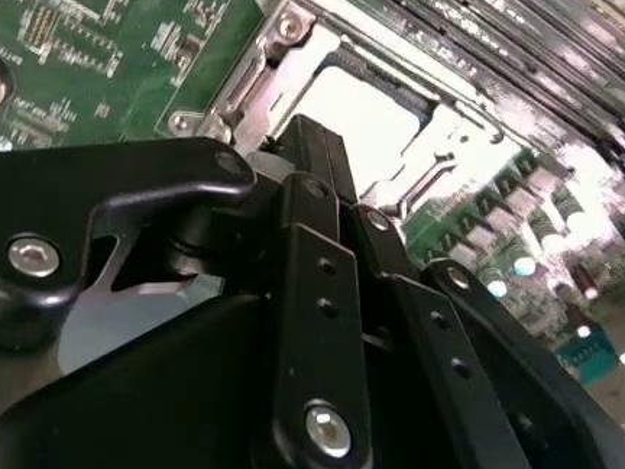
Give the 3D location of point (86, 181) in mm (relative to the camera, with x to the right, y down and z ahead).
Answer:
(-35, -8, 85)

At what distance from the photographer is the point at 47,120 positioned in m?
0.195

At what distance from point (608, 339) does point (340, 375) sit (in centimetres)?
20.3

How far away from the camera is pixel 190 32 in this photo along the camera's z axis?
176 millimetres

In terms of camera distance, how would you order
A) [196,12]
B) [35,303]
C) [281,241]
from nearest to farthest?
[35,303] < [281,241] < [196,12]

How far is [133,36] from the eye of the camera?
0.580ft

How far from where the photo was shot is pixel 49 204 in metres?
0.078

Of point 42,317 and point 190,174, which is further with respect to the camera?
point 190,174

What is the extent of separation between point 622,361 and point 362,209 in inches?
7.31

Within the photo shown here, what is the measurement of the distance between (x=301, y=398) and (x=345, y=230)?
59 mm

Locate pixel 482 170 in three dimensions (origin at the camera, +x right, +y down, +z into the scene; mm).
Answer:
(60, -23, 210)

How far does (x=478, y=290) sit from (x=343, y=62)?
9.0cm

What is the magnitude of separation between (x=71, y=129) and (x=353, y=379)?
164 millimetres

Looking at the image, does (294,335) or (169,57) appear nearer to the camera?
(294,335)

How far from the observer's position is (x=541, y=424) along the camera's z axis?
0.097 m

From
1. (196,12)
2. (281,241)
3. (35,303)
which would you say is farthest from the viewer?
(196,12)

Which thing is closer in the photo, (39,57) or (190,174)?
(190,174)

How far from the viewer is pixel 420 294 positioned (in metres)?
0.100

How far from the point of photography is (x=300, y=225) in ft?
0.327

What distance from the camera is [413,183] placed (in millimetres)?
207

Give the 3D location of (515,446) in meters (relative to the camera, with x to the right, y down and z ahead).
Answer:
(0.026, 0.027, 0.077)

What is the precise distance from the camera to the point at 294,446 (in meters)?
0.061

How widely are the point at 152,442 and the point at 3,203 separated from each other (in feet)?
0.123
